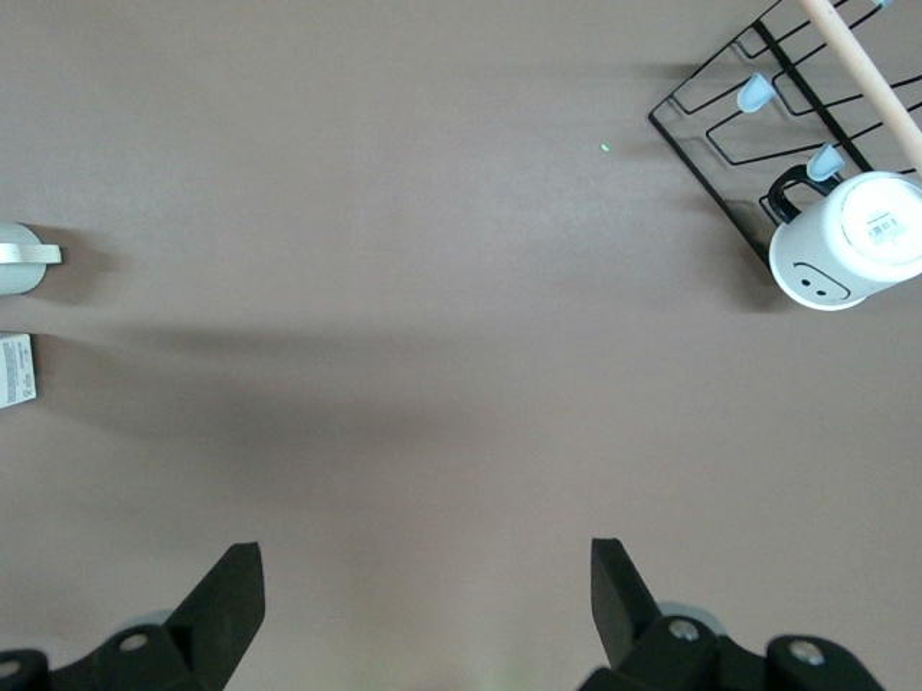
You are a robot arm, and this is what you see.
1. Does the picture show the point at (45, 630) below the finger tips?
yes
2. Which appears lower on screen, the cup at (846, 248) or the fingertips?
the fingertips
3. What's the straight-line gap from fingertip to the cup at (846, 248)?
404mm
